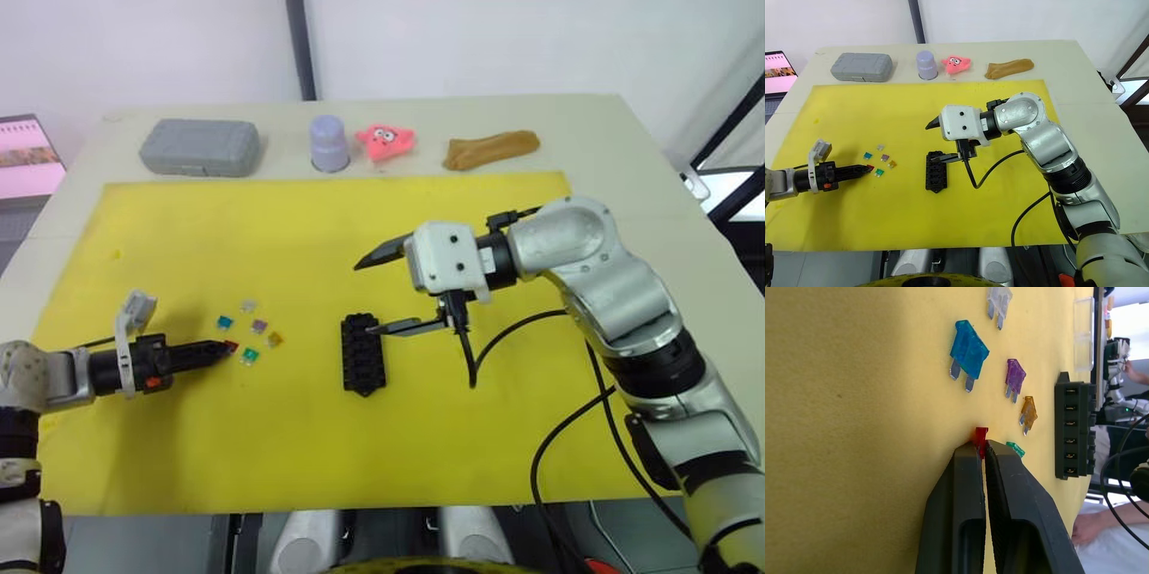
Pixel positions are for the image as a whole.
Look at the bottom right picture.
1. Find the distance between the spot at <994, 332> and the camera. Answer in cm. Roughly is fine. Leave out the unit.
12
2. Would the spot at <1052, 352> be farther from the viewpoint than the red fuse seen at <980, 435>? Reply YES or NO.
YES
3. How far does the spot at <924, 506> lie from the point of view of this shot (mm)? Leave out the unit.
77
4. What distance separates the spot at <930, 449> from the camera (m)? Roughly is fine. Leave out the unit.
0.08
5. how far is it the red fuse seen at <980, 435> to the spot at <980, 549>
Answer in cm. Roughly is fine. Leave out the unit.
5
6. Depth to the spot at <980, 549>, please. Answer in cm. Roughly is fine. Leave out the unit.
6
